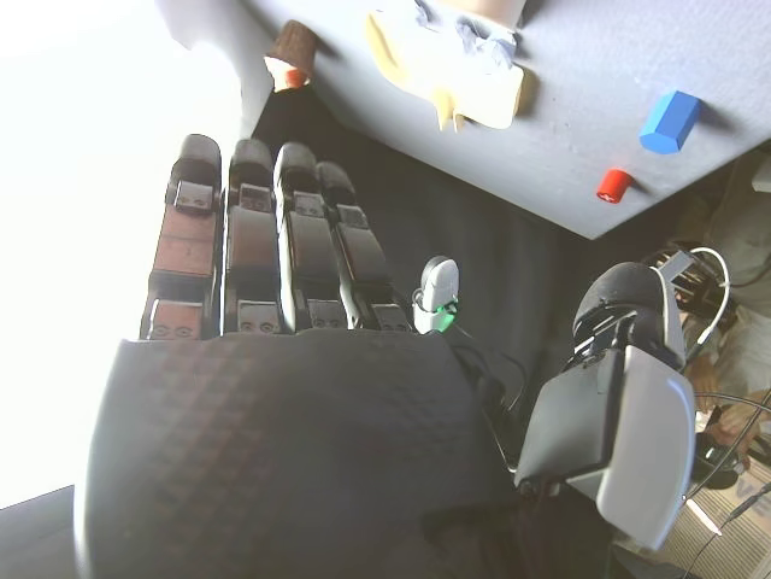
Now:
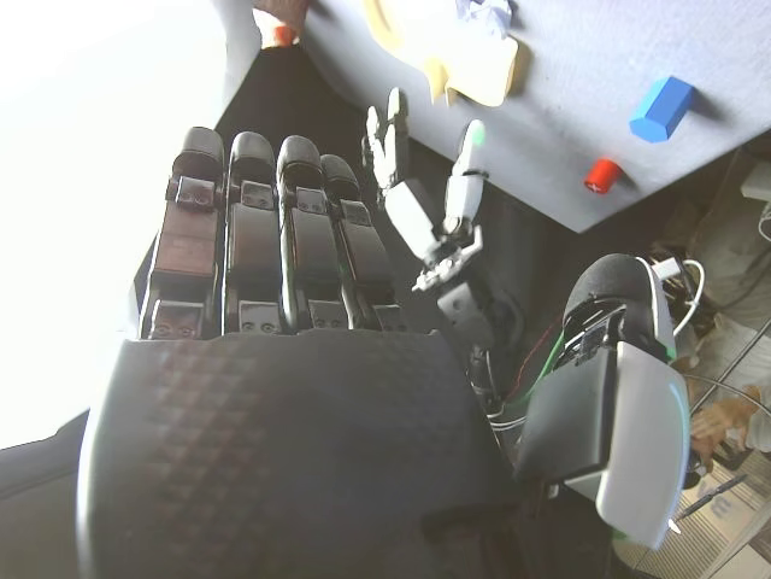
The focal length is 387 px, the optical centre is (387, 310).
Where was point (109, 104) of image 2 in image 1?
[135, 156]
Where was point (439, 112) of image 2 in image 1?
[447, 136]
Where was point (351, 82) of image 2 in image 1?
[358, 114]
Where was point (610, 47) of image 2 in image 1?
[615, 69]
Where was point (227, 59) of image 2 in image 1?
[242, 105]
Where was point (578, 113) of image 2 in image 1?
[587, 130]
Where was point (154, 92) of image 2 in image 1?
[177, 141]
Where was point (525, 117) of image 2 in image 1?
[533, 136]
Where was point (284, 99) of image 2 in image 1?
[296, 135]
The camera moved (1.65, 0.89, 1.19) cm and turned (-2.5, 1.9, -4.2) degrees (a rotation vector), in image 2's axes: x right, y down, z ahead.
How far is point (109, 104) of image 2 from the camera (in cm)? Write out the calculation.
In image 1: (135, 156)
Lens distortion: too large to triangulate
Estimated depth ~ 44.7 cm
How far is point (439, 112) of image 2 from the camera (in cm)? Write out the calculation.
In image 1: (447, 136)
Lens distortion: small
With the camera's turn undone = (447, 136) rotated by (2.5, -1.9, 4.2) degrees = (448, 121)
Shift in x = 448 - 439 = 9 px, too small to triangulate
Estimated depth ~ 59.6 cm
